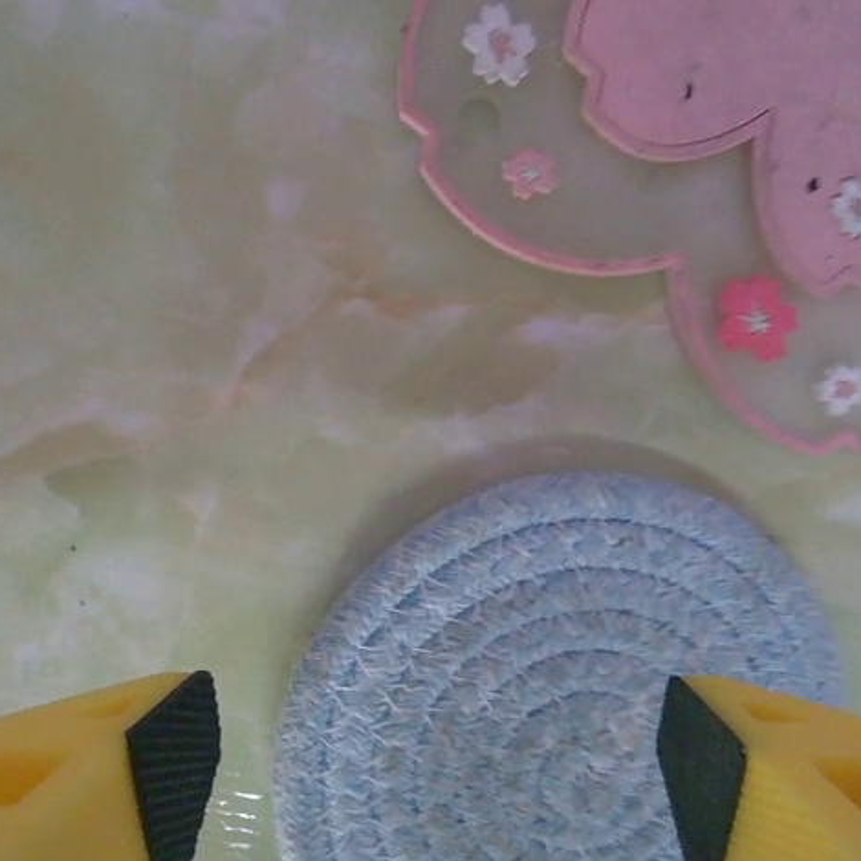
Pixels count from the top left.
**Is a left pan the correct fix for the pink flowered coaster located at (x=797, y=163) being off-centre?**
No.

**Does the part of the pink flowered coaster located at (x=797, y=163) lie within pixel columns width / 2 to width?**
Yes.

